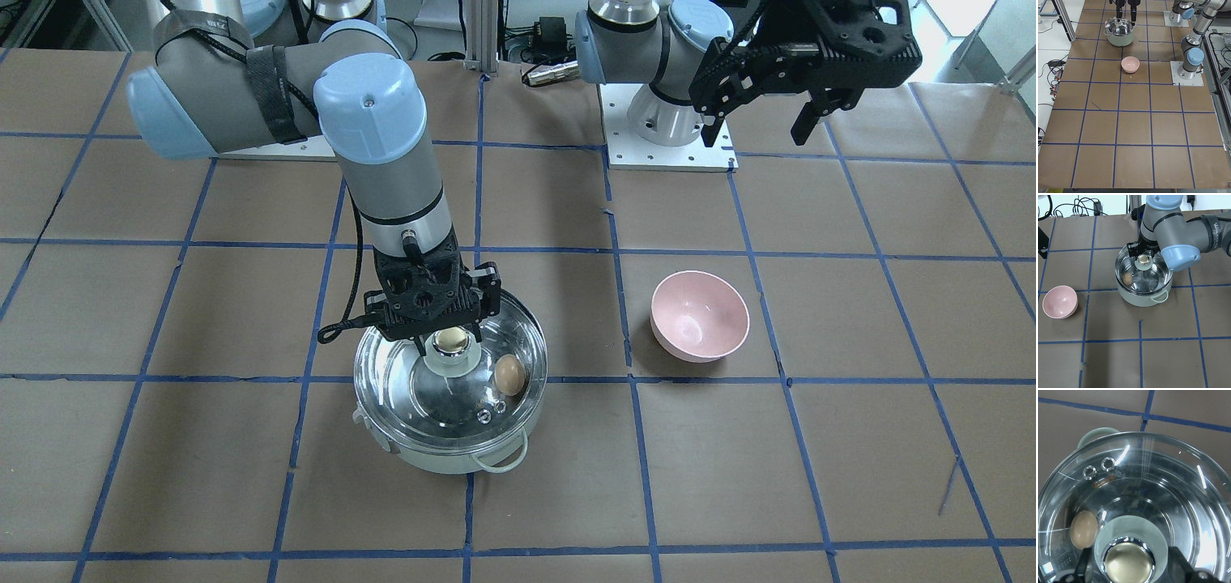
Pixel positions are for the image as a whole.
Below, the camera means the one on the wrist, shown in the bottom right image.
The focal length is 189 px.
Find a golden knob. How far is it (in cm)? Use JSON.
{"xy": [1128, 564], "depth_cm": 15.1}
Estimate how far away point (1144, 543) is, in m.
0.155
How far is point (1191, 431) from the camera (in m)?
0.343
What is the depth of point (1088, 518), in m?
0.257
